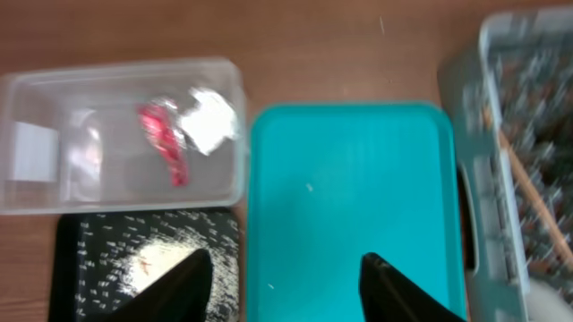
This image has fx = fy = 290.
Input: Is the red wrapper left or right of the robot hand?
Output: left
Input: distance from camera to the red wrapper, in mm?
Output: 440 mm
